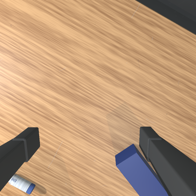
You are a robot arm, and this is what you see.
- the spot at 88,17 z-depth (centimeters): 24.7
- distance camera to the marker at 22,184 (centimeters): 28.4
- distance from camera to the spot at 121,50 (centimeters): 25.1
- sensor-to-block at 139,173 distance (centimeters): 24.4
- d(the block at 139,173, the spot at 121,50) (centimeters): 21.4
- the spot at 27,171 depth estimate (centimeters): 29.7
